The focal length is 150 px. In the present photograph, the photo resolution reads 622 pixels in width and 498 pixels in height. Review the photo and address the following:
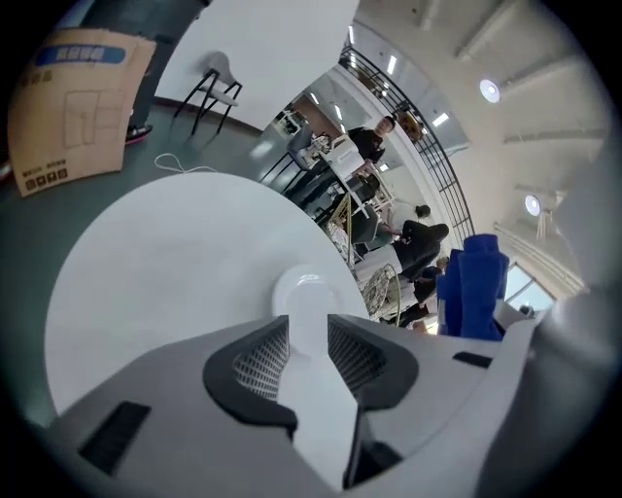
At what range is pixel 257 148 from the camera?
200.8 cm

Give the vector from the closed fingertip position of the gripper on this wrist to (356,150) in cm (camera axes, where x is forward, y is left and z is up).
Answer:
(90.3, -36.0, 82.0)

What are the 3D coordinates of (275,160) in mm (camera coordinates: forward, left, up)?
(2417, 625, 1588)

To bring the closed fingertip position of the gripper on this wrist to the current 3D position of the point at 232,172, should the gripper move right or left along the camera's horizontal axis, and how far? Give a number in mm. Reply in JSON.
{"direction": "left", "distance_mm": 772}

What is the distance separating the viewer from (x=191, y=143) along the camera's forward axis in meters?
0.951

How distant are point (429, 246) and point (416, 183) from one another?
9.910 feet

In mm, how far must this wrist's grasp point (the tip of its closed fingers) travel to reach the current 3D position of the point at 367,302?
946

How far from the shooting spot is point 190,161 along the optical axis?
0.888m

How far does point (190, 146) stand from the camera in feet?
3.065

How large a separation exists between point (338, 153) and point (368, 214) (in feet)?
2.238

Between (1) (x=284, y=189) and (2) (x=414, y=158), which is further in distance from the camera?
(2) (x=414, y=158)

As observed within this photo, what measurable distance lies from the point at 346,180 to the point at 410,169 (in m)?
3.504

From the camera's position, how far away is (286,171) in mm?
2520

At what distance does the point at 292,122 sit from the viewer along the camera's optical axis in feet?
19.115

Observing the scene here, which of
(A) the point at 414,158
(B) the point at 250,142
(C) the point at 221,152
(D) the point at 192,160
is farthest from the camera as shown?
(A) the point at 414,158

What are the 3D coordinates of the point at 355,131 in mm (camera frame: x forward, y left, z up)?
(1561, -584, 1483)

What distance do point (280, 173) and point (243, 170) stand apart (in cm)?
85.2

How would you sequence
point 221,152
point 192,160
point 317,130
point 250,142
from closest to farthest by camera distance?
point 192,160 → point 221,152 → point 250,142 → point 317,130

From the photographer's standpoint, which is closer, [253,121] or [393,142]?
[253,121]

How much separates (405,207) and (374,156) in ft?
2.716

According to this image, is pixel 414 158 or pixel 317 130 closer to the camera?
pixel 414 158

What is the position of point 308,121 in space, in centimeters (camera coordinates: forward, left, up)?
(622.9, 6.3, 651.8)

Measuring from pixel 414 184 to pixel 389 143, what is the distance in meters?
1.380

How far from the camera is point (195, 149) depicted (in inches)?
38.25

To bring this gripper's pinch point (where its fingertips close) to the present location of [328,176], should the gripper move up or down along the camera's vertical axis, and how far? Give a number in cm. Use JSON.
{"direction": "up", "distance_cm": 69.3}

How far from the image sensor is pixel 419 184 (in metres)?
3.357

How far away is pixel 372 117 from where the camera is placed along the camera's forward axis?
3.021m
